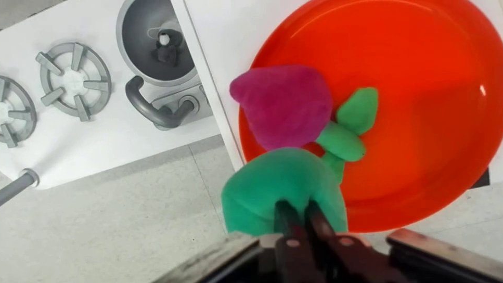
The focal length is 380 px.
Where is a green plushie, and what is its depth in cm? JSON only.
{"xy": [288, 176], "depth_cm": 16.8}
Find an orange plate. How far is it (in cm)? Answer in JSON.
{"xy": [417, 48], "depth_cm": 26.2}
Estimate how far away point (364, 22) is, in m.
0.261
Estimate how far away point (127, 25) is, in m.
0.650
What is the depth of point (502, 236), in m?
1.192
